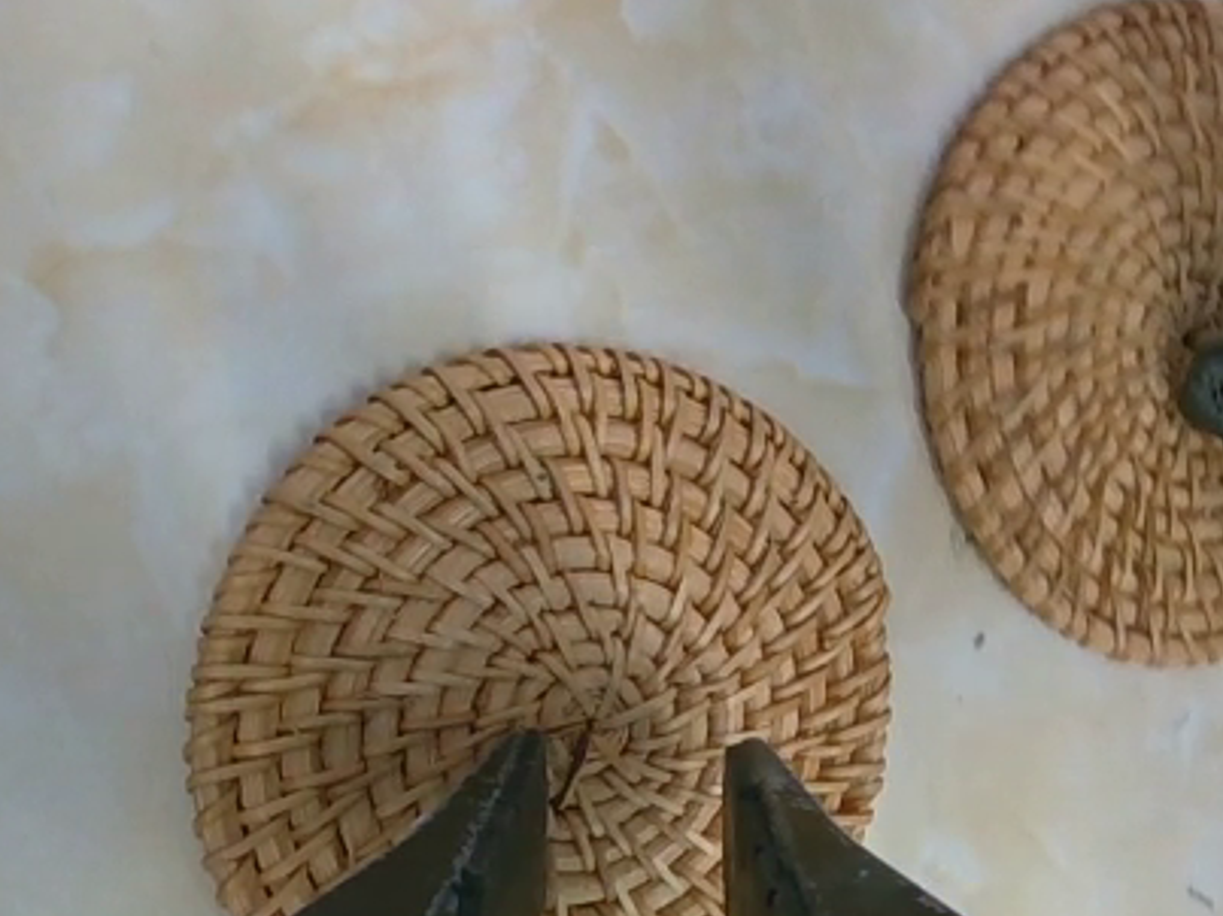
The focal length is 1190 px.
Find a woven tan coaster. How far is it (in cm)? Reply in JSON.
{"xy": [1166, 174], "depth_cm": 18.4}
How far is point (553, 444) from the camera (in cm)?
15.1
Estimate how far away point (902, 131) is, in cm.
17.1
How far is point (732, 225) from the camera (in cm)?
16.3
